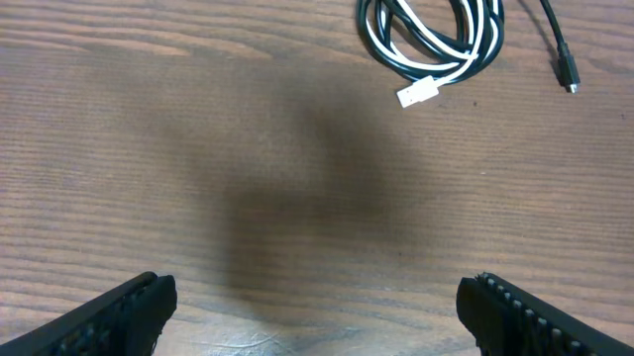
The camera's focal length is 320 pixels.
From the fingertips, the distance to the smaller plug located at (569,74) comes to 0.250 metres.
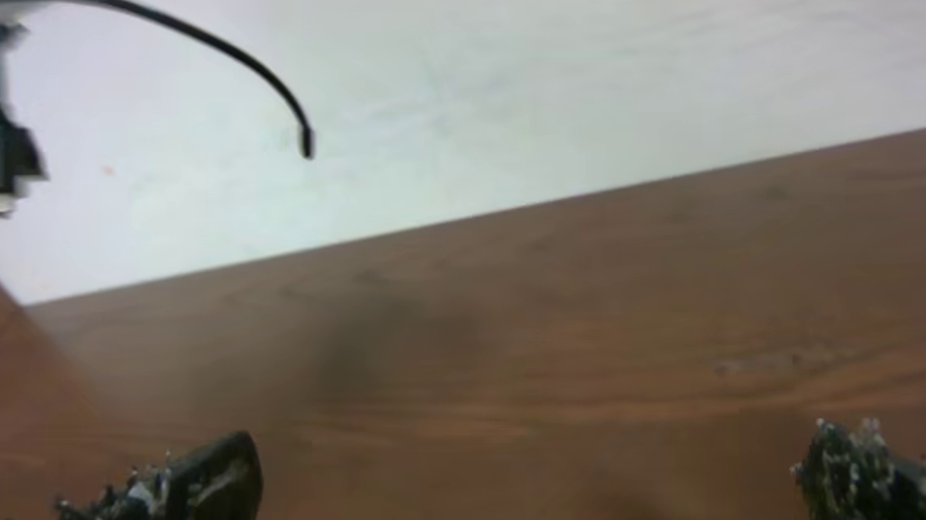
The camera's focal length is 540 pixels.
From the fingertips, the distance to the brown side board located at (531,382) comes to 0.283 metres.
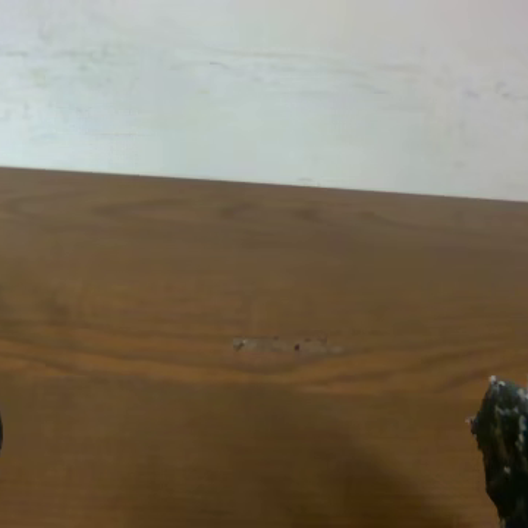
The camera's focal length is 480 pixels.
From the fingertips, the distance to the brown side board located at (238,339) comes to 0.271 metres.
